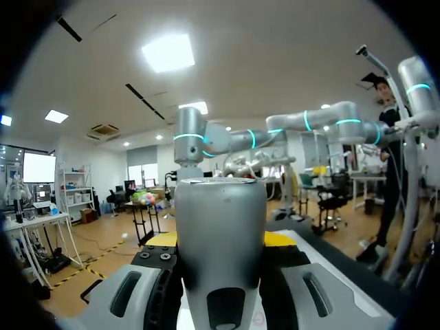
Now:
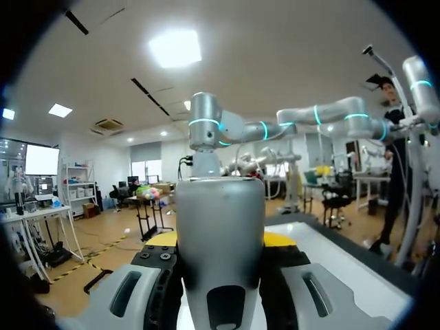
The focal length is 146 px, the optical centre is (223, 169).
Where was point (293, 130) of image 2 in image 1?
[283, 136]
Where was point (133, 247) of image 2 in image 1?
[131, 252]
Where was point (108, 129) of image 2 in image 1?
[104, 134]
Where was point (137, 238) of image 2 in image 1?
[134, 243]
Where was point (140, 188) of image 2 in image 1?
[136, 194]
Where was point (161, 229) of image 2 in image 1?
[158, 234]
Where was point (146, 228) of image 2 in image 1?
[142, 233]
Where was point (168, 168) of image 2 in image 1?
[164, 171]
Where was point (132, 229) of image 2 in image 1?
[129, 234]
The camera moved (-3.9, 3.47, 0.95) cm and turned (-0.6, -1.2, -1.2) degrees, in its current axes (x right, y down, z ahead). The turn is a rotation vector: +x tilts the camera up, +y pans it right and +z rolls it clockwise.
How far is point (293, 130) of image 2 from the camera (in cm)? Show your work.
Same point in image 1: (283, 136)
Lens distortion: too large to triangulate
Depth ≈ 67.8 cm
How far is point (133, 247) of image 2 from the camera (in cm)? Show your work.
Same point in image 1: (131, 252)
Lens distortion: too large to triangulate
Depth ≈ 166.9 cm
